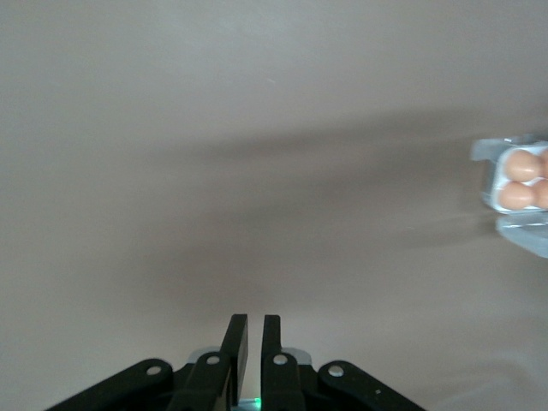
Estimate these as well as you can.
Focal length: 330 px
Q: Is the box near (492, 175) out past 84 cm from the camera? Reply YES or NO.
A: NO
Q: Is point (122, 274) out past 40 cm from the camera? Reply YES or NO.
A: YES
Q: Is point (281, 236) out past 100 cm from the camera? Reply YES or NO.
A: NO
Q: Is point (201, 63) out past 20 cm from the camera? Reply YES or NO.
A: YES
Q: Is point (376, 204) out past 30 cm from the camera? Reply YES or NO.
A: YES
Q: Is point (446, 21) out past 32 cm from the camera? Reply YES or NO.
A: YES
